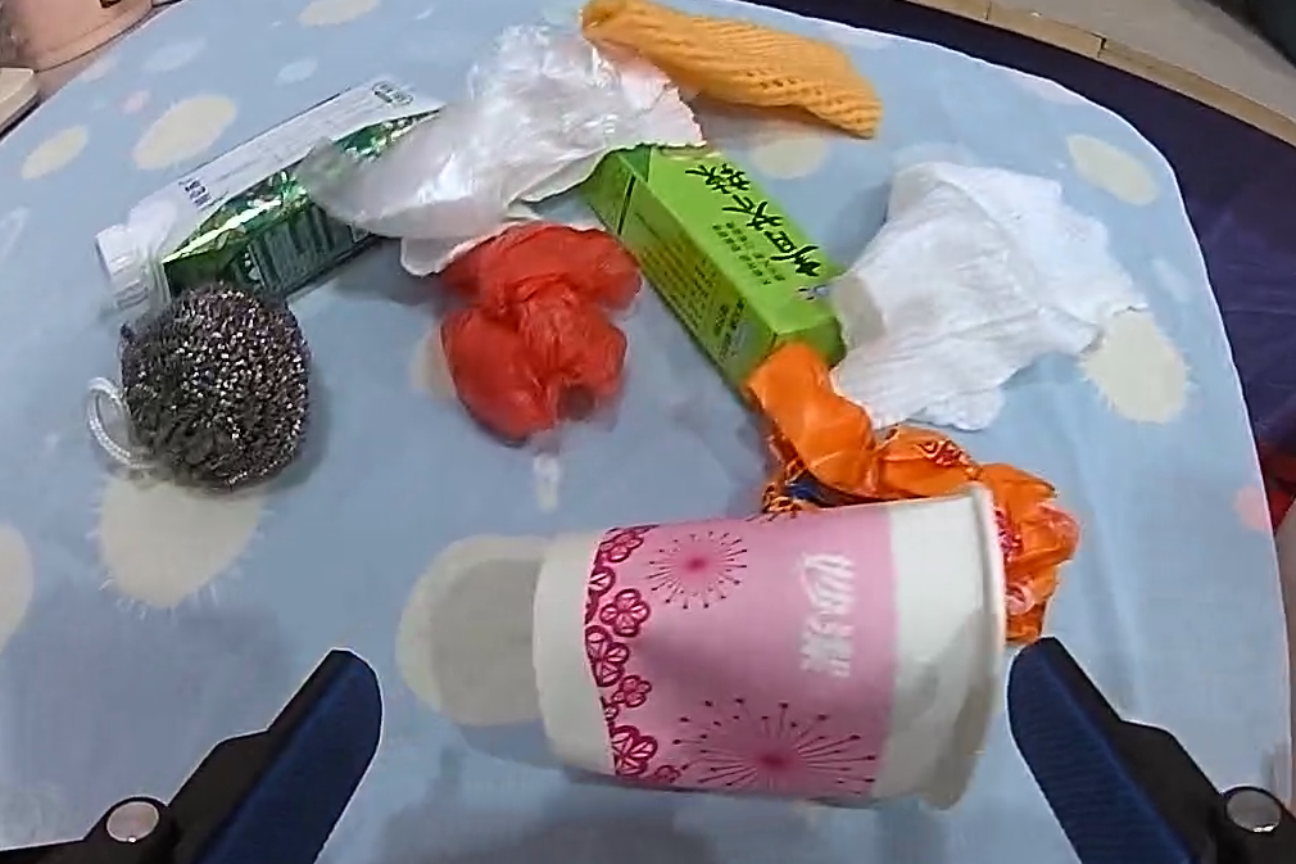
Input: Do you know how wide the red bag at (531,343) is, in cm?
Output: ~6.5 centimetres
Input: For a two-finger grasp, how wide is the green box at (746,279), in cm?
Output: ~4.8 centimetres
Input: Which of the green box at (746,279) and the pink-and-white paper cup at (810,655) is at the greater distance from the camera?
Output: The green box
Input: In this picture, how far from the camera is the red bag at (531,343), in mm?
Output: ~210 millimetres
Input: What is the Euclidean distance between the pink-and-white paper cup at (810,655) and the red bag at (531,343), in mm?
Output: ~119 millimetres
